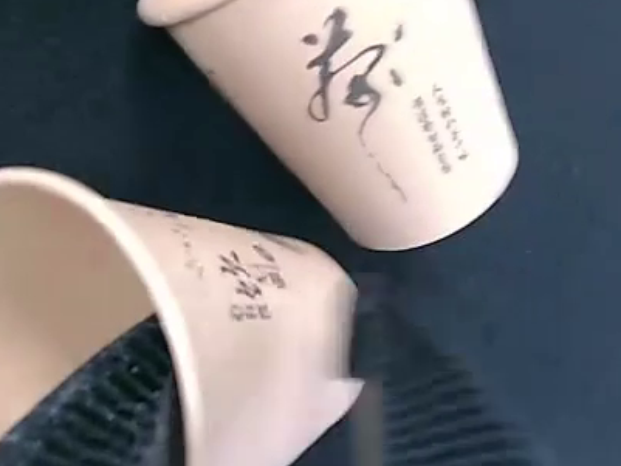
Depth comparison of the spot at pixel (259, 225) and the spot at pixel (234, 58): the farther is the spot at pixel (259, 225).
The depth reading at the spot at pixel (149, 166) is 7.1 inches.
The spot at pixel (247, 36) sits 5.4 inches from the camera.
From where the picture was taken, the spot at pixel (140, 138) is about 7.1 inches away.
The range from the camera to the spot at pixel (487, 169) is 6.8 inches.
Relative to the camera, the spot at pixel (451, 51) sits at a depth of 6.0 inches.
